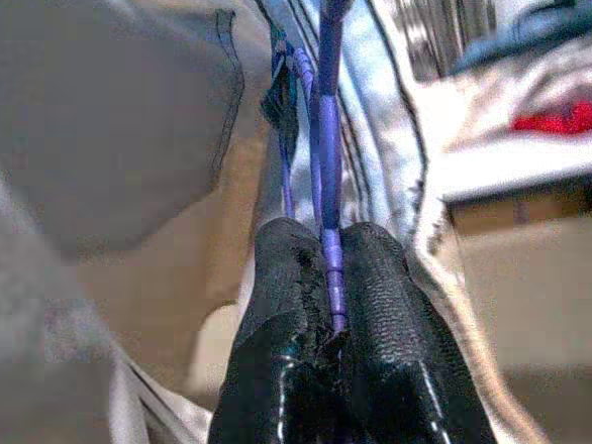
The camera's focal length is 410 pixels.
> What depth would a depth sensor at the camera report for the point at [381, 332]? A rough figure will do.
6 cm, roughly.
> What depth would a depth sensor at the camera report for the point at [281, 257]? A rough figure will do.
8 cm, roughly.
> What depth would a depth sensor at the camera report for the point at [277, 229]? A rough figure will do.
9 cm, roughly.
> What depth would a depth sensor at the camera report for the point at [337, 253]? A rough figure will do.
8 cm, roughly.
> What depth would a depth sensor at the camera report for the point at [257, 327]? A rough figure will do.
7 cm, roughly.
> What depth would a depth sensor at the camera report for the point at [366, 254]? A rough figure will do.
8 cm, roughly.
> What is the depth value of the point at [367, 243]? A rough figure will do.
The depth is 8 cm.
